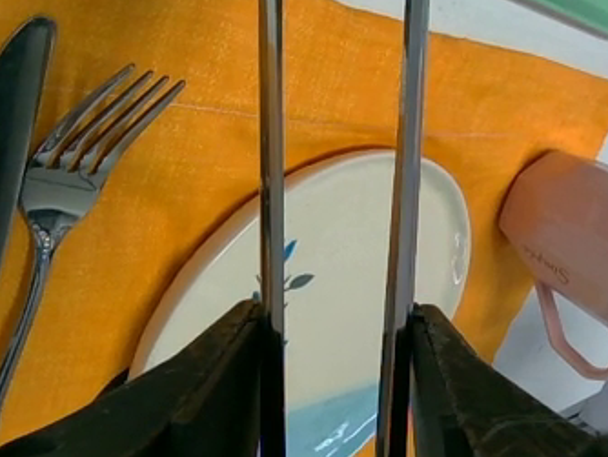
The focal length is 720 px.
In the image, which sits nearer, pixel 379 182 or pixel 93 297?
pixel 93 297

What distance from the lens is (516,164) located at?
40.5cm

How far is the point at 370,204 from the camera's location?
322mm

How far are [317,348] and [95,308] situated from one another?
12.7 centimetres

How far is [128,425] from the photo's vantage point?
0.085 m

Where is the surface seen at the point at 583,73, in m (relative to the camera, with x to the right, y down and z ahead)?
(0.161, -0.089, 0.400)

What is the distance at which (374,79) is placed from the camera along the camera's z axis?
0.940 feet

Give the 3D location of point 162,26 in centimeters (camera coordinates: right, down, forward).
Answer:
(-4.2, -6.1, 22.1)

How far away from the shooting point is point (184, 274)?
271 millimetres

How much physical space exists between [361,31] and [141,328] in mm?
140

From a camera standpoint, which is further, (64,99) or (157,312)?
(157,312)

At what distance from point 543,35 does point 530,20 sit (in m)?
0.017

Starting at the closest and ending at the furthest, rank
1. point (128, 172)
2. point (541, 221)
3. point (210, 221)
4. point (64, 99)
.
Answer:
point (64, 99) → point (128, 172) → point (210, 221) → point (541, 221)

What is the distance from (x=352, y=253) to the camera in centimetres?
33.2

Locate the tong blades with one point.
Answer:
(270, 70)

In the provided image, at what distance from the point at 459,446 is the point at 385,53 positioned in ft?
0.750

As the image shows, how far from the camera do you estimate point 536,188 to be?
0.401m

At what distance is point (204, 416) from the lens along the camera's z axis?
0.318 feet
